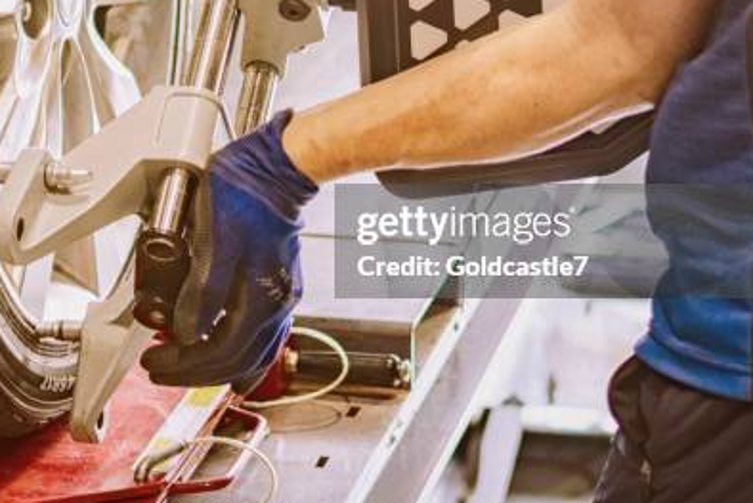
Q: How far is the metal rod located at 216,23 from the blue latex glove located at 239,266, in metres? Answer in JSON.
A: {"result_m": 0.21}
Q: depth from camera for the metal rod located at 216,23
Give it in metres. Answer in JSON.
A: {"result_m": 1.90}
